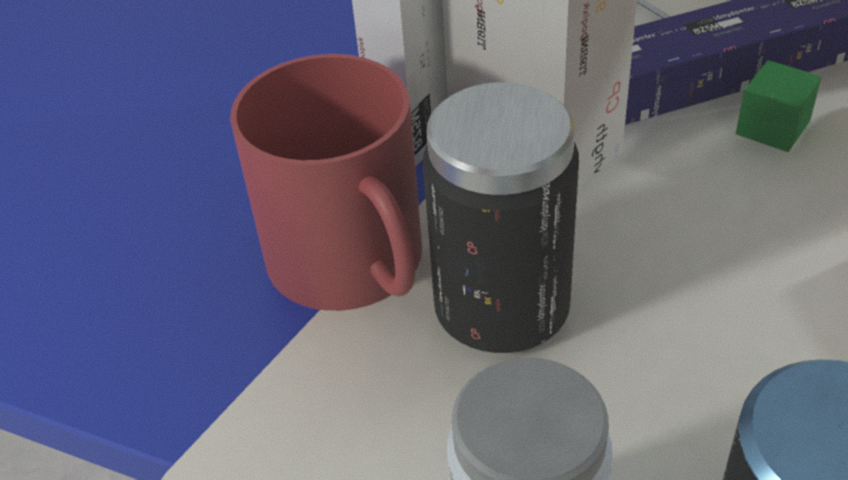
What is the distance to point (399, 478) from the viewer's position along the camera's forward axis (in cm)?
48.6

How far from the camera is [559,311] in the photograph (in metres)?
0.525

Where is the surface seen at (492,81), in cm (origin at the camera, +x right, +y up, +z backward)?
(4.0, 9.2, -59.5)

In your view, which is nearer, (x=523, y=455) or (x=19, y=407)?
(x=523, y=455)

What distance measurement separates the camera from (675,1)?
29.97 inches

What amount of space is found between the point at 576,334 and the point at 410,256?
0.105m

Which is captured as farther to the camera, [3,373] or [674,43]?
[674,43]

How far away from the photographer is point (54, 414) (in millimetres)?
525

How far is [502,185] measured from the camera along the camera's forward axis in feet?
1.478

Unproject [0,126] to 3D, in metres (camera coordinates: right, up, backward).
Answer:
(-0.290, 0.078, -0.702)

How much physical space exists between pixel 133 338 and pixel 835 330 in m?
0.373

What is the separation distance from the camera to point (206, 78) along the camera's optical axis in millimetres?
727

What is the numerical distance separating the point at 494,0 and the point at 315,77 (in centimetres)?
10.6

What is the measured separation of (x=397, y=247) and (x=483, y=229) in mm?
49

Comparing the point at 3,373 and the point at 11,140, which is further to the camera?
the point at 11,140

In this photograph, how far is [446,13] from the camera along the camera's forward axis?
591 millimetres

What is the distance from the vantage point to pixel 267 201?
0.519m
